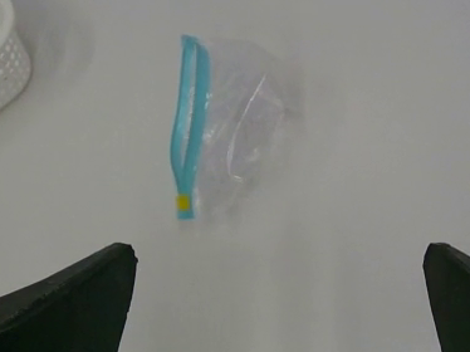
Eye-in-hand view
Prompt: How far sideways must you move the gripper to be aligned with the light blue zip strip, in mm?
Response: 88 mm to the left, approximately.

Prompt: How far is it, along the gripper's heading, from the fingertips to the light blue zip strip, in mm?
Response: Around 329 mm forward.

